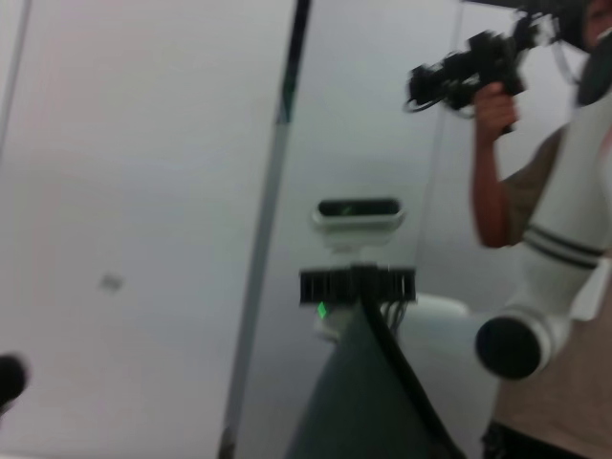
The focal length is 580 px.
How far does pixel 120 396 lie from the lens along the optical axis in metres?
0.857

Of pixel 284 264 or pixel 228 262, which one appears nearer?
pixel 228 262

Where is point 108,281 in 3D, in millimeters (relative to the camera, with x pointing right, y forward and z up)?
(-282, 863, -73)

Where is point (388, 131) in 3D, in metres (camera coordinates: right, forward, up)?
(0.245, 1.605, 0.277)

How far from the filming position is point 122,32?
88.7 cm

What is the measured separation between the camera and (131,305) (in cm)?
86.7

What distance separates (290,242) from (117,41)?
30.75 inches

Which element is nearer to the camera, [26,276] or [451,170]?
[26,276]

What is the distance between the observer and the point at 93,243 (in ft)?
2.830

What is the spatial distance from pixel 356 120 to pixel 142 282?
0.904 metres

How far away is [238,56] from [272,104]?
9.0 centimetres

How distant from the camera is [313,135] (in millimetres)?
1578

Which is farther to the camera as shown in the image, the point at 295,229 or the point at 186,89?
the point at 295,229

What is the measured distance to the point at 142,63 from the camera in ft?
2.914

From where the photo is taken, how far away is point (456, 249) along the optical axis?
63.83 inches

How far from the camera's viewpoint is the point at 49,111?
0.862 meters

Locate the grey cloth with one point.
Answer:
(367,401)

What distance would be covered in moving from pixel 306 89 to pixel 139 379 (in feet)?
3.186
